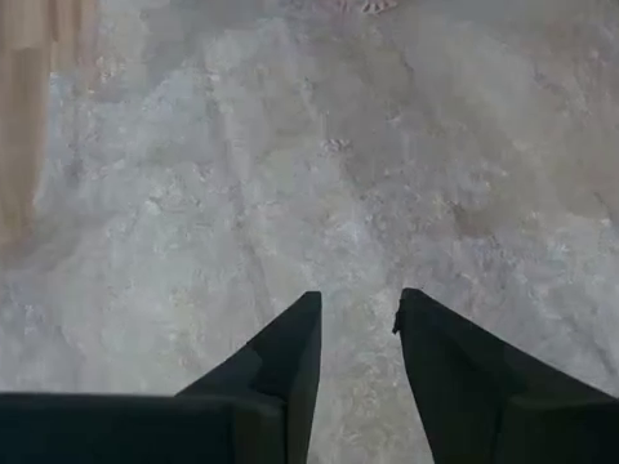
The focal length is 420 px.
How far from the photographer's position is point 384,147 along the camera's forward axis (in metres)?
0.206

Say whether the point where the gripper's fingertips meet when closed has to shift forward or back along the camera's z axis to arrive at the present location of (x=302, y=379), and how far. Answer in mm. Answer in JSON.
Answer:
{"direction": "back", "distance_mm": 41}

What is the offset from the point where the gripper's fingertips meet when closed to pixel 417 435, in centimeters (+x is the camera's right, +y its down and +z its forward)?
(2.7, 5.8, 4.8)

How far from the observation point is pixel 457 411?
7.1 centimetres

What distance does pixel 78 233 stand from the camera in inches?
8.32

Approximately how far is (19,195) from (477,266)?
234mm

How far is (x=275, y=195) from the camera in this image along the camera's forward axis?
0.204m

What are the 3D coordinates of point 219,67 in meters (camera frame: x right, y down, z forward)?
(-0.051, -0.094, 0.240)

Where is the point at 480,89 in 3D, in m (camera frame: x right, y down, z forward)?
(0.087, -0.073, 0.210)

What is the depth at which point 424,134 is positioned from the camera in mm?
205

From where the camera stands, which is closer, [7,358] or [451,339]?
[451,339]

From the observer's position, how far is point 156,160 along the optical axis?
0.221 m

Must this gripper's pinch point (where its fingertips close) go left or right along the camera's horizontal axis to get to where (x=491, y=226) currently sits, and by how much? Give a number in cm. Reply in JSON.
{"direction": "right", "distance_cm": 6.7}

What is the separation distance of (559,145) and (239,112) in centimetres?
16.0

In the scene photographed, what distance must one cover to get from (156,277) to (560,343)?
175 millimetres

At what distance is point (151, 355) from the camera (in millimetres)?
183

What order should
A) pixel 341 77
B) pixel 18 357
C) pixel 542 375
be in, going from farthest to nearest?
pixel 341 77, pixel 18 357, pixel 542 375

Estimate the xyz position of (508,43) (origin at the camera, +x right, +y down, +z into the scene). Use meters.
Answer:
(0.106, -0.101, 0.219)

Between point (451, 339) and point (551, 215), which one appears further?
point (551, 215)

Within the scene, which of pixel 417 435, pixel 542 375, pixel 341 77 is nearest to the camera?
pixel 542 375

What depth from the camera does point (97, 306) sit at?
19.5 centimetres

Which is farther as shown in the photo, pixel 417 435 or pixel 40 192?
pixel 40 192

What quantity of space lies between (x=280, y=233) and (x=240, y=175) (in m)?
0.039

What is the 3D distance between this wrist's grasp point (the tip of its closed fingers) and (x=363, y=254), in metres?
0.079

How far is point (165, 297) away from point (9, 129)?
149mm

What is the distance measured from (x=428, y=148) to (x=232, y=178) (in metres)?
0.098

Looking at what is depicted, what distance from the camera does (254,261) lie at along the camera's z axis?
19.3 cm
